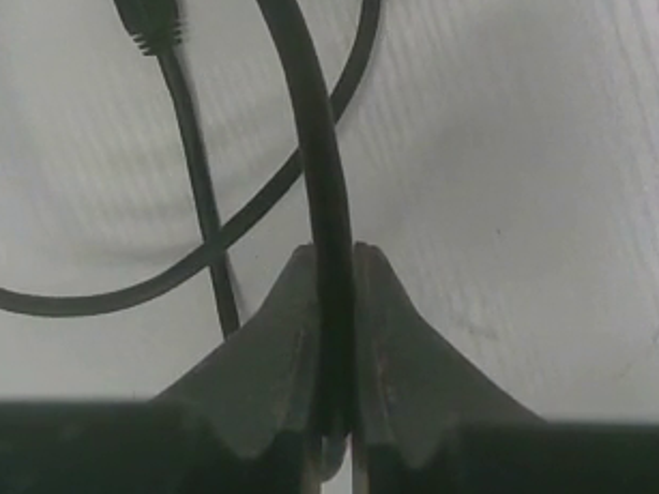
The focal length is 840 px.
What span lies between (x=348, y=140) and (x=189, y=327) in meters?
0.084

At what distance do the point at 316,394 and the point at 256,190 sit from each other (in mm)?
157

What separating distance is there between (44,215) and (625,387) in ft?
0.611

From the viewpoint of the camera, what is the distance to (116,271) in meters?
0.274

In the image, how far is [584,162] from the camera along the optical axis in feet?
0.711

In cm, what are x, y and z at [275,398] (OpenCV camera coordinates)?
(-0.5, 1.4, 8.2)

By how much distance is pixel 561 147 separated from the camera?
8.54 inches

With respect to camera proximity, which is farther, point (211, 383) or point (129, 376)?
point (129, 376)

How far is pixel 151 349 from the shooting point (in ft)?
0.910

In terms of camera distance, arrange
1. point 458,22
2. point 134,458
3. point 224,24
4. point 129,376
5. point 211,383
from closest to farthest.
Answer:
point 134,458, point 211,383, point 458,22, point 224,24, point 129,376

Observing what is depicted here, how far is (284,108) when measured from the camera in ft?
0.785

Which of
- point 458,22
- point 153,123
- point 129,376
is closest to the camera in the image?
point 458,22

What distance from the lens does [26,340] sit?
0.288m

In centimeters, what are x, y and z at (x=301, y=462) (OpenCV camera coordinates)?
(-0.2, 1.7, 7.0)

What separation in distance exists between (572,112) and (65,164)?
0.518 feet

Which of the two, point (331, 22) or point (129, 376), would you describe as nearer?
point (331, 22)

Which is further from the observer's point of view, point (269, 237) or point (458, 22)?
point (269, 237)

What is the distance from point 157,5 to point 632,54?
0.421 ft

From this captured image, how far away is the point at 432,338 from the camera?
0.100 meters

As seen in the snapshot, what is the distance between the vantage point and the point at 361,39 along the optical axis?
0.723 ft

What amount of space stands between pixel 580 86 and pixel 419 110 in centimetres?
4.3

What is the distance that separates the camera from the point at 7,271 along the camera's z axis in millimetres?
284

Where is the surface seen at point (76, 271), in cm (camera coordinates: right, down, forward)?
(-8.2, 0.7, 27.8)
